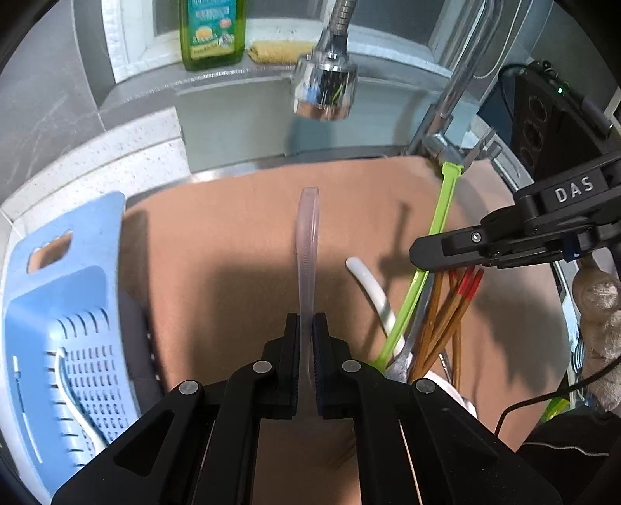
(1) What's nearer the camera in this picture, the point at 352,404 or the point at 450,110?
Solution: The point at 352,404
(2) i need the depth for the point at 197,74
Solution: Roughly 8.9 in
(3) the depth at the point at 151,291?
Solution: Roughly 6.4 in
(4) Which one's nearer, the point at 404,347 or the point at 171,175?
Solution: The point at 404,347
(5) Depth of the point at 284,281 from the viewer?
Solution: Roughly 7.1 in
